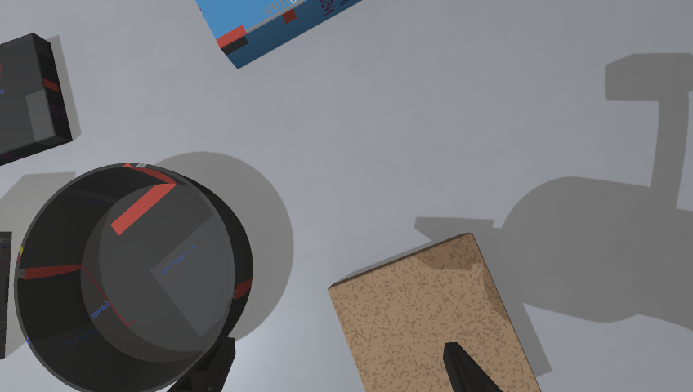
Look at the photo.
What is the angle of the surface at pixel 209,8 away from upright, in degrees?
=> 90
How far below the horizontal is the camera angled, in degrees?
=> 82
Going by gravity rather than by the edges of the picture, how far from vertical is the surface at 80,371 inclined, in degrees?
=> 2
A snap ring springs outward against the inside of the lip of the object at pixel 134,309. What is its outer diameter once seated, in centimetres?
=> 14.4
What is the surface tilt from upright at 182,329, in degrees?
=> 90
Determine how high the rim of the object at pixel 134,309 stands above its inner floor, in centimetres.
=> 4.9
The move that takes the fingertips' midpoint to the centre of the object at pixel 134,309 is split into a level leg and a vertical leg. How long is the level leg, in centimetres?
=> 15.1
